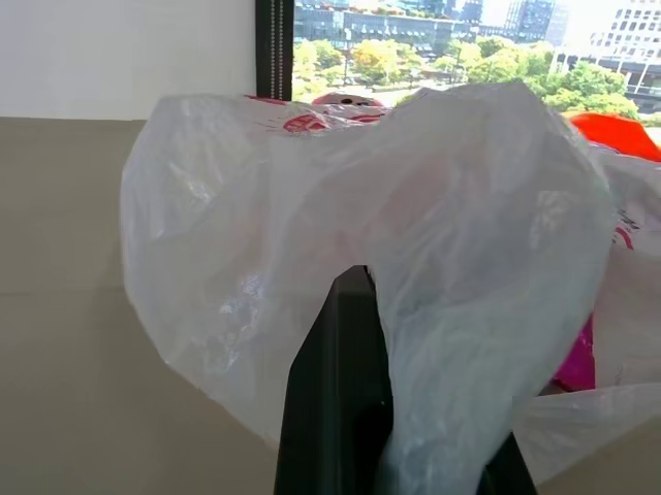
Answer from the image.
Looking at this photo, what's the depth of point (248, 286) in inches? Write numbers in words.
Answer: five inches
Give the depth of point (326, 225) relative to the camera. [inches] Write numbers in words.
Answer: five inches
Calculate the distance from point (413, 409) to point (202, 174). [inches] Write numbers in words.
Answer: four inches
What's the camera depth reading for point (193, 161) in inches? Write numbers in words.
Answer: six inches
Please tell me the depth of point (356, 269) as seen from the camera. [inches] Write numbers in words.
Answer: three inches
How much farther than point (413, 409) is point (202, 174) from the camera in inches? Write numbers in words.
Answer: three inches
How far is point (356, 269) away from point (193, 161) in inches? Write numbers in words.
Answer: four inches
